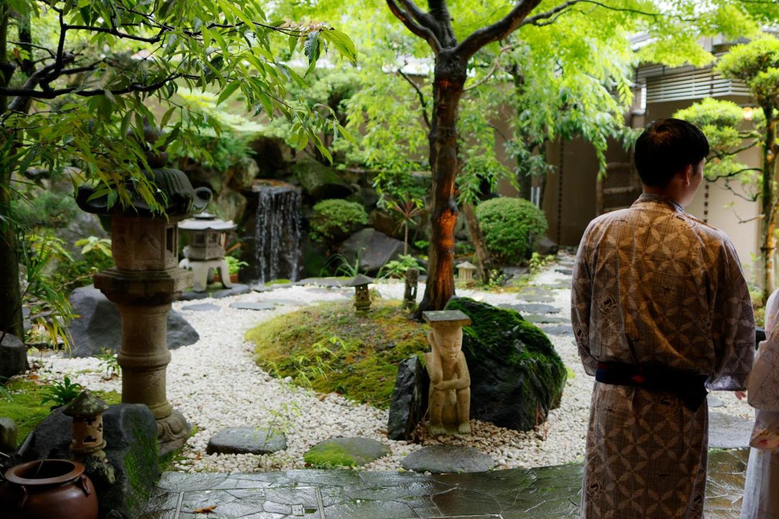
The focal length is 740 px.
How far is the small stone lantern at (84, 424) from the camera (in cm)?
396.3
